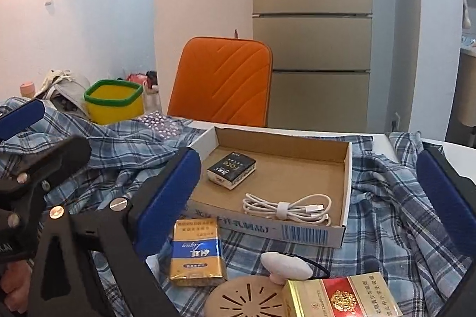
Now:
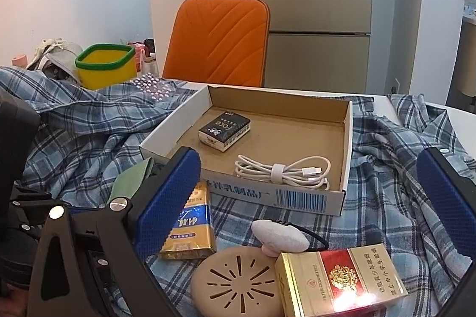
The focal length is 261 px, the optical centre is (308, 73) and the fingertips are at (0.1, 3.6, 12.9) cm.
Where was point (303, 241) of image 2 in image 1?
[307, 270]
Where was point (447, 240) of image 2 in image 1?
[440, 266]
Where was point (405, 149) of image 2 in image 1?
[401, 186]
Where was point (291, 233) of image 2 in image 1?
[296, 263]
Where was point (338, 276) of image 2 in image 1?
[339, 300]
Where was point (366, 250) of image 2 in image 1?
[365, 277]
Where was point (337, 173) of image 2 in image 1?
[338, 209]
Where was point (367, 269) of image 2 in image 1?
[365, 294]
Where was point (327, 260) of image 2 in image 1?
[329, 287]
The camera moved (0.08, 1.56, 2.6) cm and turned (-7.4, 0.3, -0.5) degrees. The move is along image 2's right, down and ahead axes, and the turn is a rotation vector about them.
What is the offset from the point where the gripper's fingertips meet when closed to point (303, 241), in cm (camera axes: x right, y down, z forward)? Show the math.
Same point in image 1: (307, 270)
Lens distortion: too large to triangulate
Depth ≈ 15.9 cm
Right of the camera ≈ -0.3 cm
Down from the camera ≈ 12.1 cm
From the fingertips = (right, down, depth) − fingertips = (-0.3, 12.1, 15.9) − (0.1, 3.6, 12.9) = (-0.4, 8.5, 3.0) cm
Between the fingers? no
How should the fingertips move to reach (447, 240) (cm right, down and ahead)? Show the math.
Same point in image 1: (440, 266)
Lens distortion: too large to triangulate
Depth ≈ 17.0 cm
Right of the camera ≈ 12.3 cm
Down from the camera ≈ 14.8 cm
From the fingertips = (right, down, depth) − fingertips = (12.3, 14.8, 17.0) − (0.1, 3.6, 12.9) = (12.2, 11.2, 4.1) cm
Between the fingers? no
